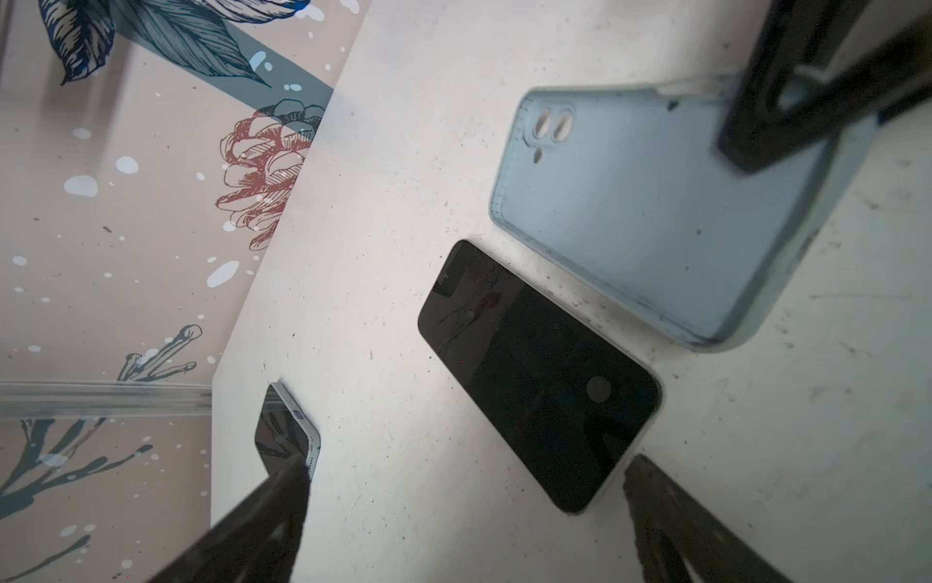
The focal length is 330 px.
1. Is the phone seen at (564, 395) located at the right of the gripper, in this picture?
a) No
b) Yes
b
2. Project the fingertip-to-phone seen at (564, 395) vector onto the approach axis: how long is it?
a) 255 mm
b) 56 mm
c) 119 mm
b
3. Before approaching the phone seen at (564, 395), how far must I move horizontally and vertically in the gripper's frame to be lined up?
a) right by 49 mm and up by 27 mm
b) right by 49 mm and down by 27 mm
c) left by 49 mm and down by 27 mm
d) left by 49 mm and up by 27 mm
b
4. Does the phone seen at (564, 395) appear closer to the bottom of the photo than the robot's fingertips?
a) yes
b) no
b
